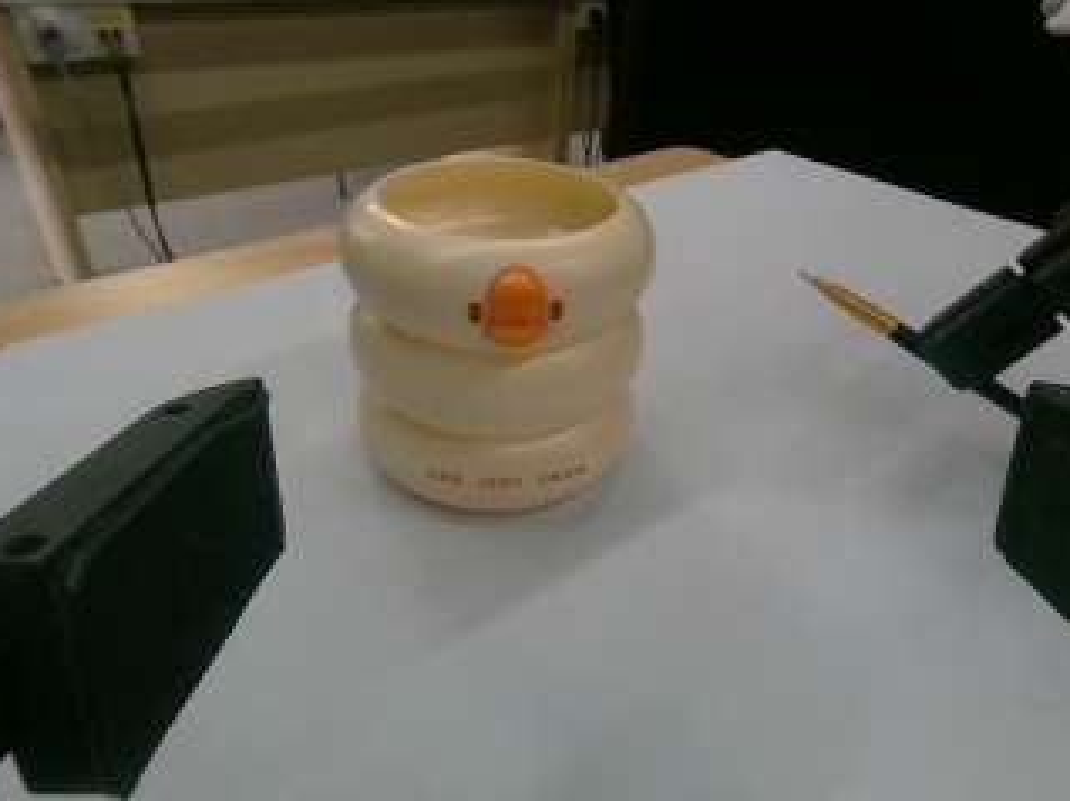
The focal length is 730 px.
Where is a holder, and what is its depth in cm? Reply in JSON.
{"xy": [499, 331], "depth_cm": 20.4}
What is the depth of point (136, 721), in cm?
6.6
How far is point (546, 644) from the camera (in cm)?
21.7
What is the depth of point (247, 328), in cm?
36.0
